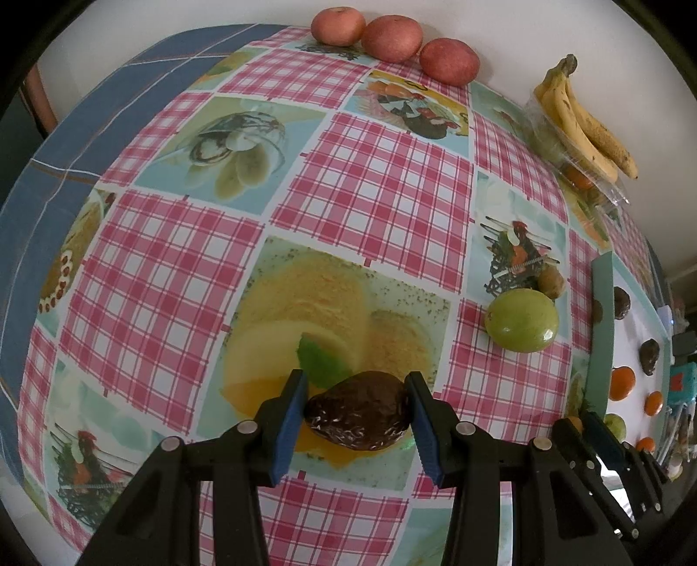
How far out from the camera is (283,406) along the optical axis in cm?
8.7

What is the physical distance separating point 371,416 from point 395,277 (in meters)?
0.08

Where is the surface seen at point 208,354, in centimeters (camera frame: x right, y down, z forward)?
(-7.3, 2.4, 11.9)

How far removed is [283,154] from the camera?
0.517 feet

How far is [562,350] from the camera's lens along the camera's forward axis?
0.17 meters

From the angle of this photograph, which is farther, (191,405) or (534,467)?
(191,405)

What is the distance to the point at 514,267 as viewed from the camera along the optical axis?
0.17 meters

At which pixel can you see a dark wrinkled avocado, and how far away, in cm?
(358,410), 9.9 cm

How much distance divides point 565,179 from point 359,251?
1.029ft

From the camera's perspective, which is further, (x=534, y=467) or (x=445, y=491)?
(x=445, y=491)

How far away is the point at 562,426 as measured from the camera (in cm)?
12.7

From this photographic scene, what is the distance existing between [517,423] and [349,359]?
12.3 cm

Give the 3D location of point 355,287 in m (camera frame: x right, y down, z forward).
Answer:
(0.001, -0.010, 0.143)

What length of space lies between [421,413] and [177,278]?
0.452 ft

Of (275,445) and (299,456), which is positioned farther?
(299,456)

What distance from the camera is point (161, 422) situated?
0.340 feet

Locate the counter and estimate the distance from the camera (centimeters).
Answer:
(370, 183), 16.4 centimeters

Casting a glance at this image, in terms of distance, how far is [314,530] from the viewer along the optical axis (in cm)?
10.4

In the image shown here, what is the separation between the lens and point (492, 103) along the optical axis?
25.2 centimetres
